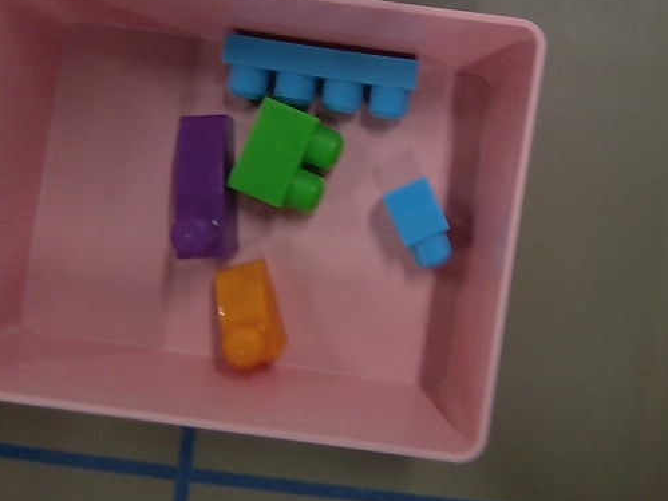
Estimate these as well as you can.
- width of the orange block located at (246, 311): 38 millimetres
- the orange block located at (246, 311) camera distance: 397 millimetres
- max dimension of the orange block located at (246, 311): 65 millimetres
